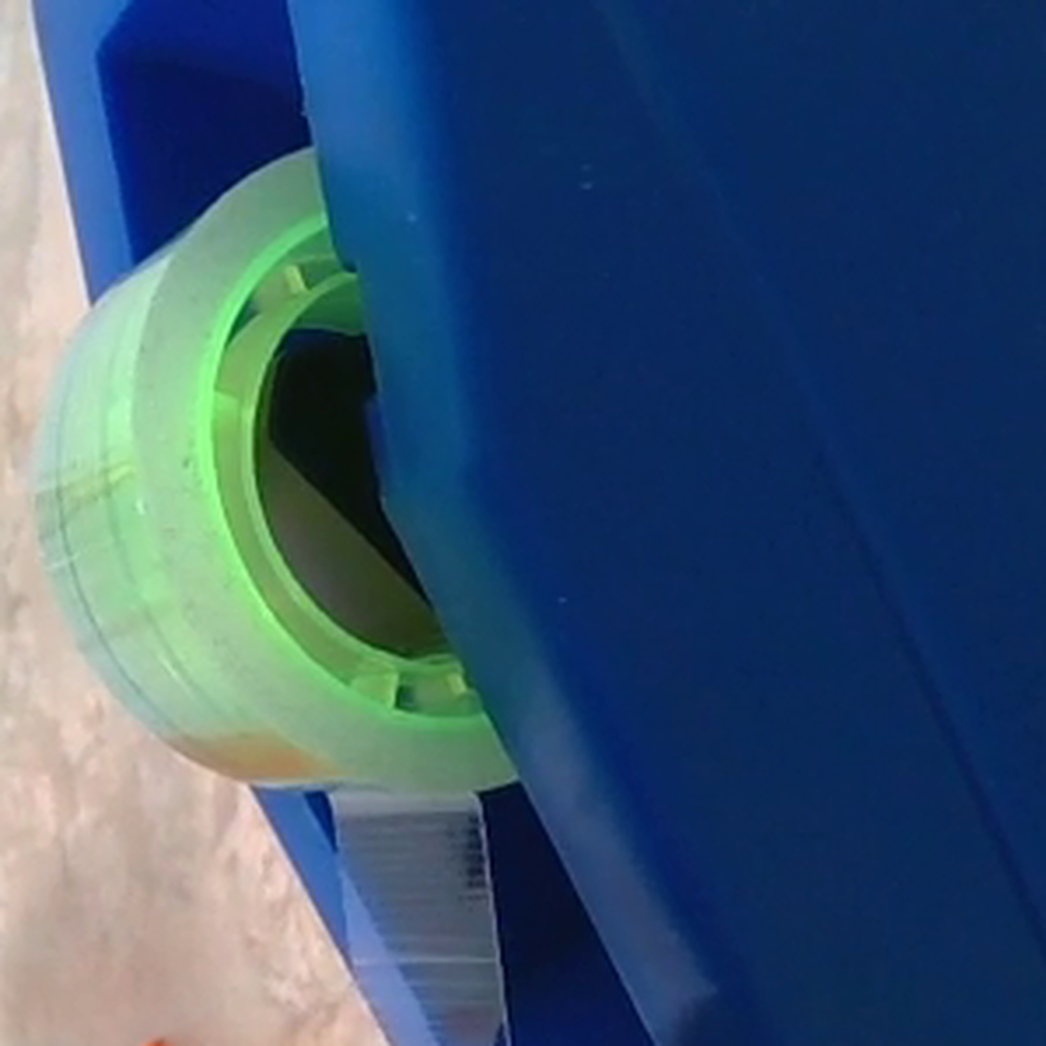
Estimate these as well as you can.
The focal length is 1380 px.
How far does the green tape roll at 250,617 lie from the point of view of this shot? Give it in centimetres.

The green tape roll at 250,617 sits about 8.4 centimetres away.

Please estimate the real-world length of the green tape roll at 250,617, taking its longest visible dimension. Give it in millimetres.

Probably 35 millimetres.

